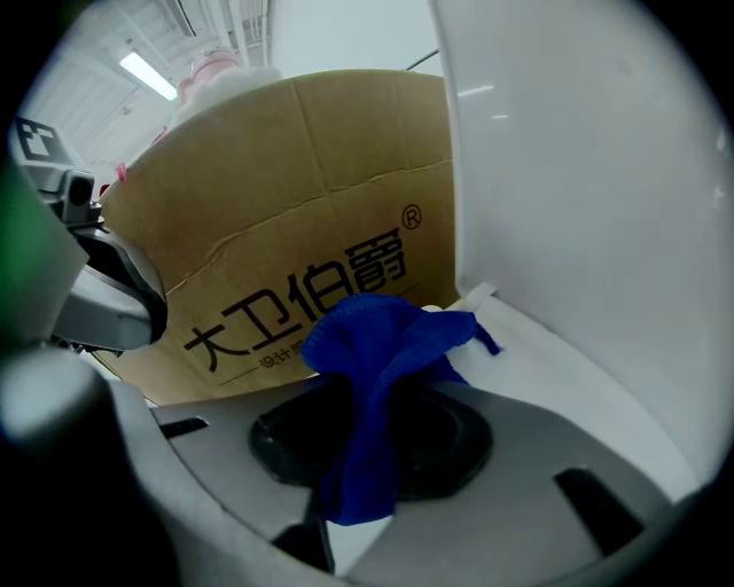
> Give a pixel on a large printed cardboard box, and its distance along the optical axis in cm.
column 298, row 231, 17.9cm
> What distance separates the point at column 364, row 239 from the camera? Report lengths in cm.
21.7
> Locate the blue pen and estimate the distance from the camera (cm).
not found
> Give the pixel coordinates of a scale.
no scale visible
